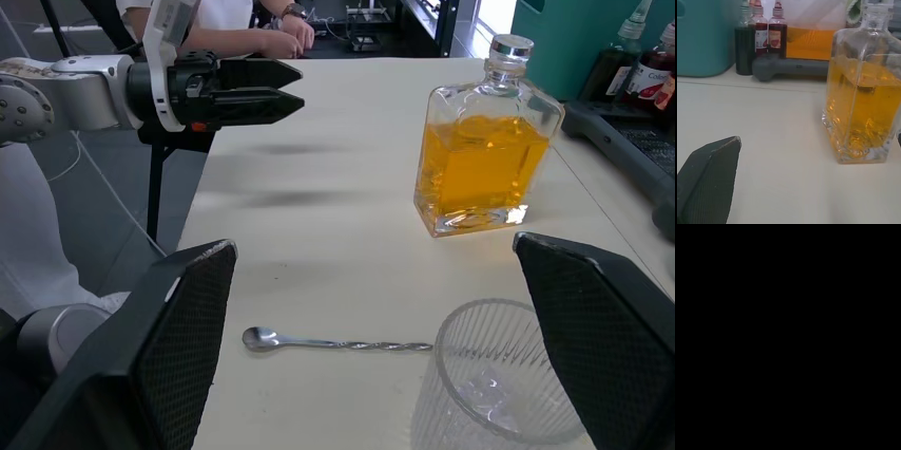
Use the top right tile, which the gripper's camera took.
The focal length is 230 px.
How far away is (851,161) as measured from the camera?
23.0cm

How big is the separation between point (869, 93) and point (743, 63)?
0.29 m

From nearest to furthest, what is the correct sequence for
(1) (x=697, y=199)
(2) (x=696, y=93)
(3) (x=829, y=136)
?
(1) (x=697, y=199)
(3) (x=829, y=136)
(2) (x=696, y=93)

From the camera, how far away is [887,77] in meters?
0.19

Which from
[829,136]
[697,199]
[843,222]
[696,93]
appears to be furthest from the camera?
[696,93]

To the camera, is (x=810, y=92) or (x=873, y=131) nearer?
(x=873, y=131)

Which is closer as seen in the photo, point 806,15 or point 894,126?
point 894,126

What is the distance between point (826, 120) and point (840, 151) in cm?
6.1

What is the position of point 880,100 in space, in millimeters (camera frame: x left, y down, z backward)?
(-80, -10, -202)

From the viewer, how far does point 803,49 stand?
50.2cm

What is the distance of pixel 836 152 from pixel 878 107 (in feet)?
0.22

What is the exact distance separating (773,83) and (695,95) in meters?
0.13

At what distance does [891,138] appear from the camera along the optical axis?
0.22 metres

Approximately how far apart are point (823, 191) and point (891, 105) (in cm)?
9.7

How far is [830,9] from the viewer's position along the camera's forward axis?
0.46m

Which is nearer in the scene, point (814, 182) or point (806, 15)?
point (814, 182)

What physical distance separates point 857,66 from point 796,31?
1.089 feet

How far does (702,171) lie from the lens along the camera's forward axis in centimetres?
6.7

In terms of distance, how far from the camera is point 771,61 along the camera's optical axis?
1.345ft

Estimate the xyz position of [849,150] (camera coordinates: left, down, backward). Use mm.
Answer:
(-59, 37, -225)

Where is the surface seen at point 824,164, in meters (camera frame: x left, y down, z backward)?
(-0.036, 0.053, -0.232)

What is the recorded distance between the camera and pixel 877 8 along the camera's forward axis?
20.1 cm

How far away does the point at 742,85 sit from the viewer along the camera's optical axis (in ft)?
1.37
